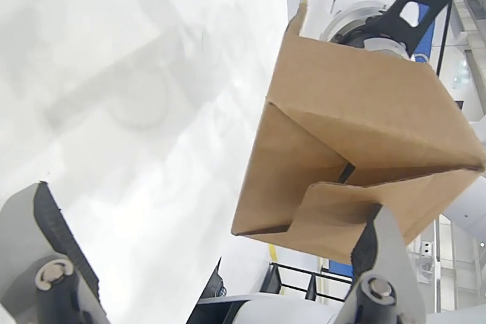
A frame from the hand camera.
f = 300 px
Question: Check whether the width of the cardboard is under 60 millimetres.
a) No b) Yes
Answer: a

